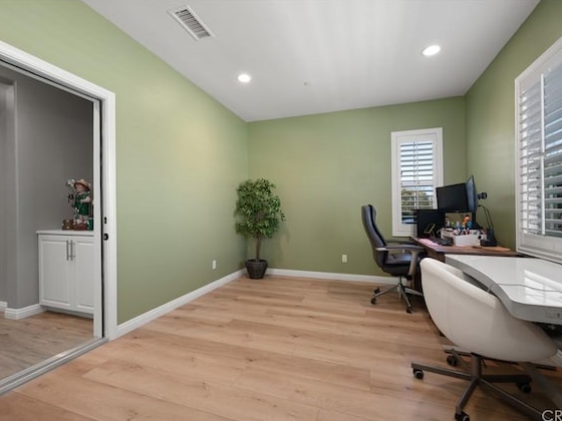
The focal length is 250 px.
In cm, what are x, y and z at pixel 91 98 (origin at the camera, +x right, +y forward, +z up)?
(-161, 212, 95)

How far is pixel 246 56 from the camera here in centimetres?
269

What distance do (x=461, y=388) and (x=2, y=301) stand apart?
4.36 meters

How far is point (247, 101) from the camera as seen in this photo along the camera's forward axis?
12.5ft

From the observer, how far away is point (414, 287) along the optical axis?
334 cm

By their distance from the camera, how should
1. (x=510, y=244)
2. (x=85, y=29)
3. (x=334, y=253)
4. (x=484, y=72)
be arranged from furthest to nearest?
(x=334, y=253)
(x=484, y=72)
(x=510, y=244)
(x=85, y=29)

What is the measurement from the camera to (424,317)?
106 inches

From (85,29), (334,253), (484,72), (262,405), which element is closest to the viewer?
(262,405)

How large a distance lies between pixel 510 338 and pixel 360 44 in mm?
2620

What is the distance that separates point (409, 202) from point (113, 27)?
4148 mm

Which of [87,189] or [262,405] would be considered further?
[87,189]

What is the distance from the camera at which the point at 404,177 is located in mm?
3922

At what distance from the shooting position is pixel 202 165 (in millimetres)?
3457

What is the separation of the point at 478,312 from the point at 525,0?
96.8 inches

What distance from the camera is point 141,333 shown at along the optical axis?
2327mm

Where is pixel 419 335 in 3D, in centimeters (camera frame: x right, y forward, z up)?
(125, 229, -113)

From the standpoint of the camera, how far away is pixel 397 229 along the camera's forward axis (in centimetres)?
394

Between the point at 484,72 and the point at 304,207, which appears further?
the point at 304,207

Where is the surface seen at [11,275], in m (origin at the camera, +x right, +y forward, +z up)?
(-2.81, 2.57, -0.67)

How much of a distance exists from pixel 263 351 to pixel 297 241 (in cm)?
248

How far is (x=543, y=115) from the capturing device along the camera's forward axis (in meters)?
1.97

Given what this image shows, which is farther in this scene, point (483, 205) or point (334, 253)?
point (334, 253)

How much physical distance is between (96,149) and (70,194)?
1.26 meters
